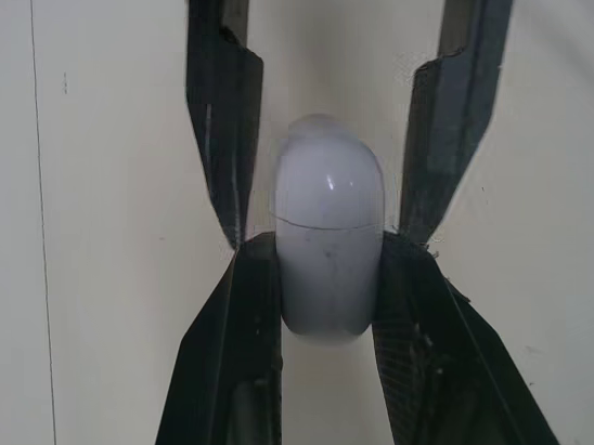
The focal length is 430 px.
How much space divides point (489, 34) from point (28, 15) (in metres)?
0.357

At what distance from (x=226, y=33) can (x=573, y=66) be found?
174mm

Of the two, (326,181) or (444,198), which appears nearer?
(326,181)

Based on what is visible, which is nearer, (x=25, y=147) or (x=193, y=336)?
(x=193, y=336)

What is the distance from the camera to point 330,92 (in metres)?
0.205

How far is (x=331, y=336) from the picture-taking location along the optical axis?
7.9cm

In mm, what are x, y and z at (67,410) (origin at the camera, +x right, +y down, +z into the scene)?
(-116, 96, 212)

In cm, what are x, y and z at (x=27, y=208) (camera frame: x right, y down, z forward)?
(-16.9, -0.9, 25.8)

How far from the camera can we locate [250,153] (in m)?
0.106

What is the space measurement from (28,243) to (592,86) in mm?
310

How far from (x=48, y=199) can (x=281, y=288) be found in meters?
0.230

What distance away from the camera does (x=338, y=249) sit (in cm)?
7.4

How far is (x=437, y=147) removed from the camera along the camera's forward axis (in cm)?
9.2

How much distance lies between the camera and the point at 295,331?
84mm

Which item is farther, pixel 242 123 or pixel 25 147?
pixel 25 147

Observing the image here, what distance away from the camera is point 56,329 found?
22.7cm

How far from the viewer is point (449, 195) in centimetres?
9.4

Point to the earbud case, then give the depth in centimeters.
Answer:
(328, 209), 7.3 centimeters
